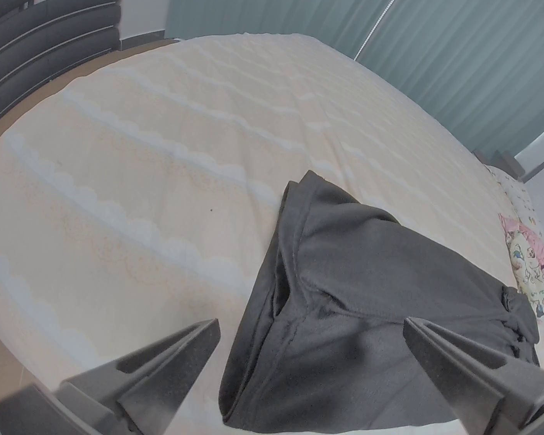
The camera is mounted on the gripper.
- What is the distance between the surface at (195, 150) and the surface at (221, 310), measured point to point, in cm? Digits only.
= 13.5
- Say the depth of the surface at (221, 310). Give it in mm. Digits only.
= 110
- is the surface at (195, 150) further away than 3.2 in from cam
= yes
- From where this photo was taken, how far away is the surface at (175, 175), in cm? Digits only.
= 15.2
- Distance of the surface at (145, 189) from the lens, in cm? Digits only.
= 13.8
